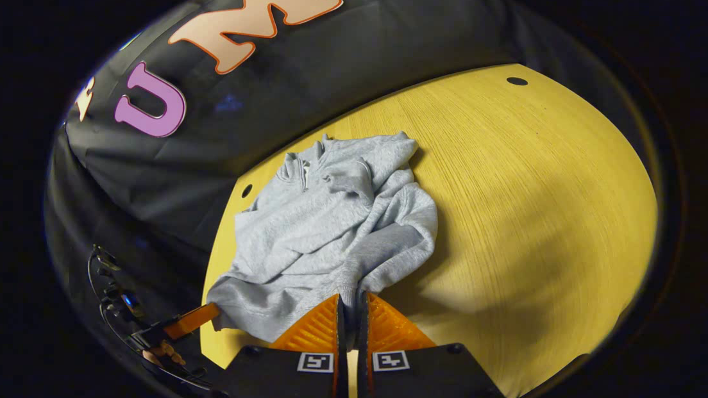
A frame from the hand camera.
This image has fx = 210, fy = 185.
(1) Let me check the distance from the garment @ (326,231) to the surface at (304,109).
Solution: About 410 millimetres apart.
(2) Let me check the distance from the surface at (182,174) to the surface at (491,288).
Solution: About 929 millimetres apart.
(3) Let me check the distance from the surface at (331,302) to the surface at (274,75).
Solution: About 542 millimetres apart.
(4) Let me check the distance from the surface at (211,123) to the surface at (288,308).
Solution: About 590 millimetres apart.
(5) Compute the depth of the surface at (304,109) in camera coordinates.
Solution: About 507 millimetres.
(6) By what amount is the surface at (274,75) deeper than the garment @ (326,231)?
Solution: Around 107 millimetres deeper.
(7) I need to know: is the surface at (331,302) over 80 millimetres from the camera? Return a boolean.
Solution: true
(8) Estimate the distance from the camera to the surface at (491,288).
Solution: Looks like 172 millimetres.
